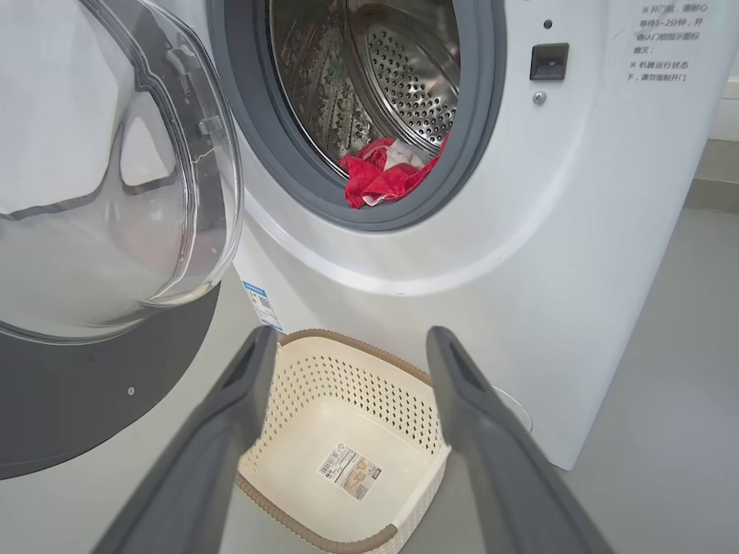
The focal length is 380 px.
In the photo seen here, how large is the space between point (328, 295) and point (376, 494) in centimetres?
27.4

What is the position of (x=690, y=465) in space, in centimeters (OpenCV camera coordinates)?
(39.4, 23.1, 46.3)

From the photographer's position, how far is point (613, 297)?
0.297 meters

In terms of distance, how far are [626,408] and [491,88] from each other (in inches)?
19.22

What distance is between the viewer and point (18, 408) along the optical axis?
21.4 centimetres

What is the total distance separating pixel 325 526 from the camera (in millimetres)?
447

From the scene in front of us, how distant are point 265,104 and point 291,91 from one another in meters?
0.054

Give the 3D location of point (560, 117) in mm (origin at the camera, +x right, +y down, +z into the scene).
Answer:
(126, -106, 269)

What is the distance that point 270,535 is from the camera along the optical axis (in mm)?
443

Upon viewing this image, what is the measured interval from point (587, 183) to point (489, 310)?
14.8 cm

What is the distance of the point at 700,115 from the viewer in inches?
8.47

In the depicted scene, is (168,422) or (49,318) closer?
(49,318)

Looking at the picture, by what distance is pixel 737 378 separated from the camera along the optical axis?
1.813ft

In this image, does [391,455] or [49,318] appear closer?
[49,318]

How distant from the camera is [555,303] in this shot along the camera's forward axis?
330mm

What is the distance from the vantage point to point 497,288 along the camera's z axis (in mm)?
356

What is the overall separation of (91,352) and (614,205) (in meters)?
0.386

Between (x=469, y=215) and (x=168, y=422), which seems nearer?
(x=469, y=215)

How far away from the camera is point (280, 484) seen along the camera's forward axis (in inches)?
19.68

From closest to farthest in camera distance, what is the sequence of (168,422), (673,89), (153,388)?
(673,89)
(153,388)
(168,422)

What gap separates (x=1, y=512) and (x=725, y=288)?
1.268 m

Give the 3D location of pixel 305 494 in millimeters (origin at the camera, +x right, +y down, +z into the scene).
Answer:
(-87, 296, 485)

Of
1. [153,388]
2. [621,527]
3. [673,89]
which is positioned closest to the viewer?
[673,89]
